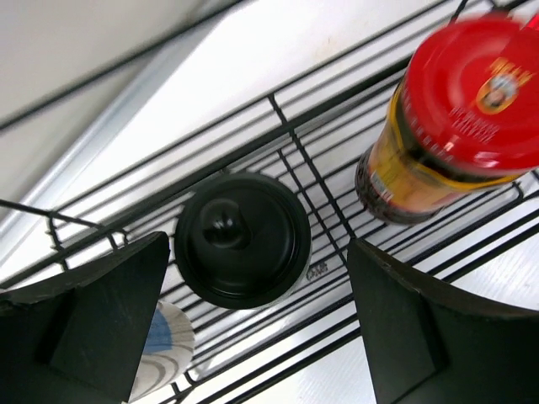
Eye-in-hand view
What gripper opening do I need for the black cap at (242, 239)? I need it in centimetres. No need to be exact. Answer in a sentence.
The span of the black cap at (242, 239) from edge to edge is 6 centimetres.
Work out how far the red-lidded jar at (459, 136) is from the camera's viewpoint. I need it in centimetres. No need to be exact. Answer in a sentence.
From where the picture was taken, the red-lidded jar at (459, 136) is about 12 centimetres away.
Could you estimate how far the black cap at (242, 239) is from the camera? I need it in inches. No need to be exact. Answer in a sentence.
Seen from the camera, the black cap at (242, 239) lies at a depth of 5 inches.
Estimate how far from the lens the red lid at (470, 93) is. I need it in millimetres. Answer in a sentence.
The red lid at (470, 93) appears at a camera distance of 122 millimetres.
